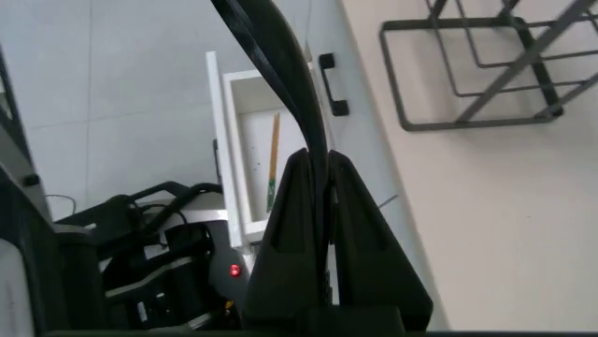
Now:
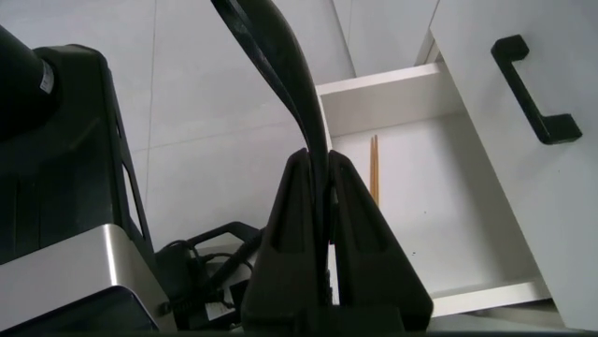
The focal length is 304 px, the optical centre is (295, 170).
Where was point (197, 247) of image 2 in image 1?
[137, 201]
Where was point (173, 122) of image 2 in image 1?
[113, 96]
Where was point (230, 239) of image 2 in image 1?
[165, 194]
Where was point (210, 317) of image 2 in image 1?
[148, 257]
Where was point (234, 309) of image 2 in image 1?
[169, 249]
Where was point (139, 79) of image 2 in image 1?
[76, 52]
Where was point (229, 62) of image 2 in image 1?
[168, 42]
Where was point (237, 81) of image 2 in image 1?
[176, 61]
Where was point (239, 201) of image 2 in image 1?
[176, 169]
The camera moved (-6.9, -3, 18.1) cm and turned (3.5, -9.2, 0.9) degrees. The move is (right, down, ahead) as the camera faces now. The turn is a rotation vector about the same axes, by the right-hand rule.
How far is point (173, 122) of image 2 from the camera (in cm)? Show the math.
Match in image 1: (113, 96)
Lens distortion: small
With the camera's turn undone = (113, 96) rotated by (-3.5, 9.2, -0.9) degrees = (175, 123)
Parallax in x = 175 - 173 = 2 px, too small to triangulate
Estimated depth ≈ 108.4 cm
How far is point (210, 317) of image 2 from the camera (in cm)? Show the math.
Match in image 1: (148, 257)
Lens distortion: small
With the camera's turn undone = (148, 257) rotated by (-3.5, 9.2, -0.9) degrees = (204, 273)
Parallax in y = 273 - 317 = -44 px
Pixels from centre = 273 - 170 = 103 px
Depth = (focal length × move down - pixels from centre × move ahead) / parallax = (304 × (-3) - 103 × 18.1) / (-44) = (-912 - 1864.3) / (-44) = -2776.3 / (-44) = 63.1 cm
